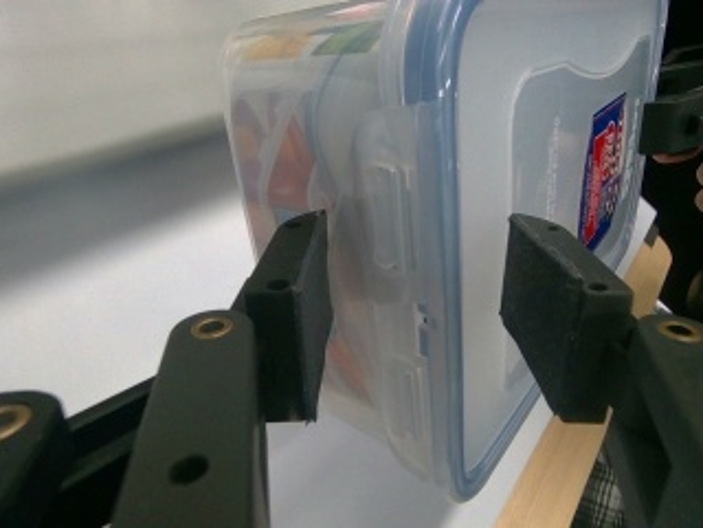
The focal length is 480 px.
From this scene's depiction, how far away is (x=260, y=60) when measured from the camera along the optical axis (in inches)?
5.01

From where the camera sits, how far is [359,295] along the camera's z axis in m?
0.124

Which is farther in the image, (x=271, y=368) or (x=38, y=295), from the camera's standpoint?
(x=38, y=295)

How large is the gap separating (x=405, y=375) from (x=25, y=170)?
0.604 ft

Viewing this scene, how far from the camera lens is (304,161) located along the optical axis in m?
0.123

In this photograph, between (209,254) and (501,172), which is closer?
(501,172)

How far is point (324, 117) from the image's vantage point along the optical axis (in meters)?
0.111

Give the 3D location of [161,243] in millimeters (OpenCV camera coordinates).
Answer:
(-88, -10, 229)

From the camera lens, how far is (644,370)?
65mm

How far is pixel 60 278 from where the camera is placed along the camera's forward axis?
0.663 feet

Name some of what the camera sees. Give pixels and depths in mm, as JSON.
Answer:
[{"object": "container", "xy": [493, 141], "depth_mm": 116}]

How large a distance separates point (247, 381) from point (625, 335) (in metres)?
0.061

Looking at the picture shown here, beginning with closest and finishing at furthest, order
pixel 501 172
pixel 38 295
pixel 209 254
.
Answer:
pixel 501 172, pixel 38 295, pixel 209 254

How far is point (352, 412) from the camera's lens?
0.511ft

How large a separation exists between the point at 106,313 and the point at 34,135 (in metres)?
0.086

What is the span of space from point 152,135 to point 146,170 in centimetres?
1.8

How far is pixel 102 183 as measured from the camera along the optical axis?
0.234 metres

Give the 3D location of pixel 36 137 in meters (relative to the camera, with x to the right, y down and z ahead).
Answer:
(-0.136, -0.055, 0.216)
